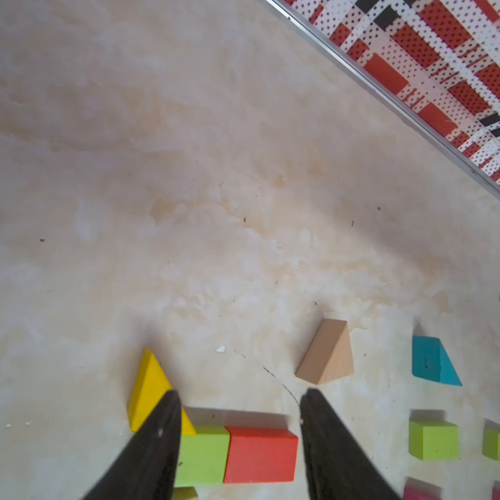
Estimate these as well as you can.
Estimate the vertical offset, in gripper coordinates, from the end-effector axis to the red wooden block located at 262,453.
13.1 cm down

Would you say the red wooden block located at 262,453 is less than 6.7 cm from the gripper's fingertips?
no

